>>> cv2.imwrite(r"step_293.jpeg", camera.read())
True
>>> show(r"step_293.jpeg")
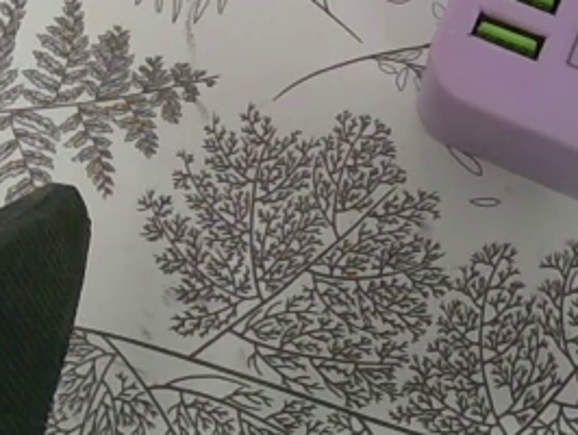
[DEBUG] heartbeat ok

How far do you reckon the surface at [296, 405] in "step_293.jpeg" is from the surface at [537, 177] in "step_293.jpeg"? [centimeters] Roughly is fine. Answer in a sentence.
I get 7 cm.
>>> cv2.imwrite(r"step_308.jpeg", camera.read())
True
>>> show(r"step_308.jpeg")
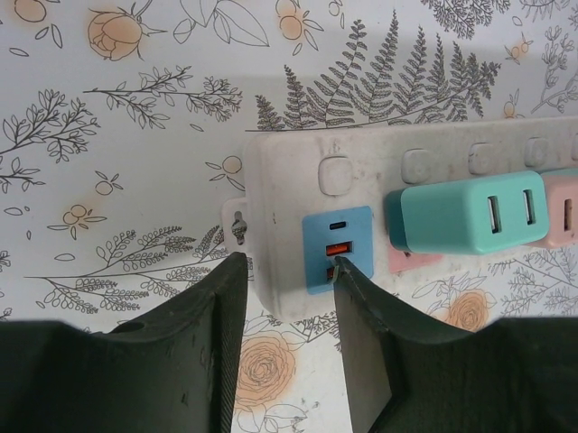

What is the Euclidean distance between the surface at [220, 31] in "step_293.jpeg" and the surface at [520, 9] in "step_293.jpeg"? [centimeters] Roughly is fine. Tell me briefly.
Roughly 7 cm in a straight line.
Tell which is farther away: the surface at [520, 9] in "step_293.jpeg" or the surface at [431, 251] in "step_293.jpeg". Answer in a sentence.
I think the surface at [431, 251] in "step_293.jpeg".
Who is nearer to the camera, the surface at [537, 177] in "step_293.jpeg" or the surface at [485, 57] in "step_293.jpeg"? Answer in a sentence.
The surface at [485, 57] in "step_293.jpeg" is closer to the camera.
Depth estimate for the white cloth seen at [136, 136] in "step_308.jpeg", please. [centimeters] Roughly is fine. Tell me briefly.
Depth: 14 cm.
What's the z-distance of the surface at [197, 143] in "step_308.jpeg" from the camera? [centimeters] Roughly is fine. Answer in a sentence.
That's 15 cm.
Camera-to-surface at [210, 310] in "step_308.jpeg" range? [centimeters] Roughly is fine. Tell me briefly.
Close to 9 cm.
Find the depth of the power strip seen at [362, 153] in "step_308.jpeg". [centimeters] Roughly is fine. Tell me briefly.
Roughly 14 cm from the viewpoint.
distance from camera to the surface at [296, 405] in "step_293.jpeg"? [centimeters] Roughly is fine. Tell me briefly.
Somewhere near 17 cm.
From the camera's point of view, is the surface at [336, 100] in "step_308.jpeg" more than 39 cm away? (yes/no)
no
